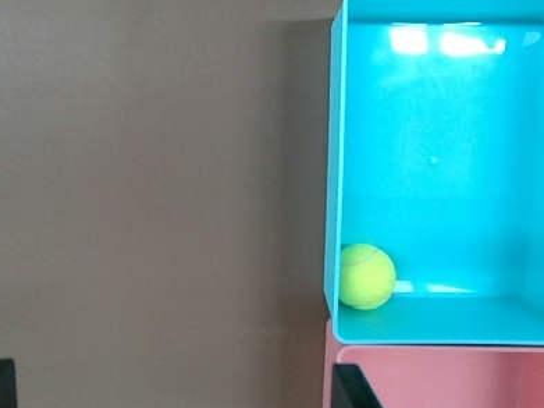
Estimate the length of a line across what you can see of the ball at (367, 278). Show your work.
True size ≈ 6.6 cm
Edges: (366, 309), (369, 244)
Size in pixels = sqrt((369 - 366)^2 + (309 - 244)^2) = 65 px
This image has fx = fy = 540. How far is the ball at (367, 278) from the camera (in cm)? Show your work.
Distance from the camera = focal length * true size / size in pixels = 540 * 6.6 / 65 = 54.8 cm
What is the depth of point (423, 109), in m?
0.572
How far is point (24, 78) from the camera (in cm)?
57.6
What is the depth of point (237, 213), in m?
0.589
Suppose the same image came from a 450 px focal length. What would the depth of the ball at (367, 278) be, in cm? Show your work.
Distance from the camera = focal length * true size / size in pixels = 450 * 6.6 / 65 = 45.7 cm
